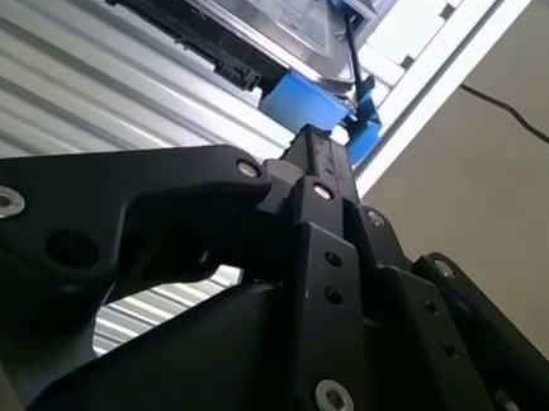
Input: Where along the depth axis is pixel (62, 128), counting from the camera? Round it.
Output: approximately 36cm
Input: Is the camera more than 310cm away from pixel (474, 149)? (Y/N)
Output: N
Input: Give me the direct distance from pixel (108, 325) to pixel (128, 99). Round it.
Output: approximately 24cm
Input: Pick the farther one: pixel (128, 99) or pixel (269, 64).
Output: pixel (128, 99)
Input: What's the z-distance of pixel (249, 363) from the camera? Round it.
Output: approximately 7cm
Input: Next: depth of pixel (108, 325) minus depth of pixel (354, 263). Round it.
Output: approximately 39cm
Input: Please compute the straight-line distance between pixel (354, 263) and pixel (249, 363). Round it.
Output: approximately 3cm
